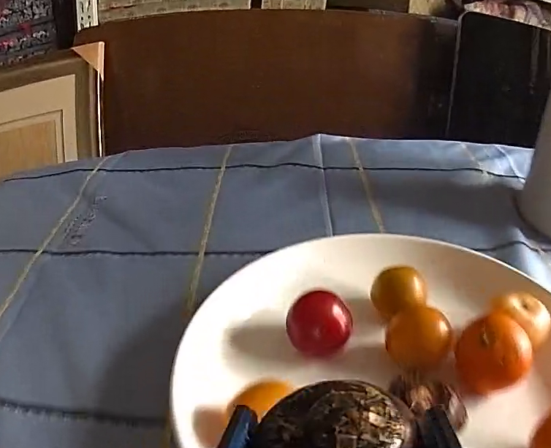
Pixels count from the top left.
Input: I'm trying to figure out how much farther back the spot at column 229, row 291 is than the spot at column 473, row 372. Any idea?
a. 2 inches b. 3 inches
Output: a
Input: Which is closest to the camera between the spot at column 470, row 122 and the spot at column 190, row 233?
a. the spot at column 470, row 122 b. the spot at column 190, row 233
Output: b
Input: Could you figure out which of the spot at column 429, row 93 and the spot at column 32, row 434 is farther away?
a. the spot at column 32, row 434 b. the spot at column 429, row 93
Output: b
Input: Quick one: depth of the spot at column 289, row 107?
a. 27 inches b. 43 inches
Output: b
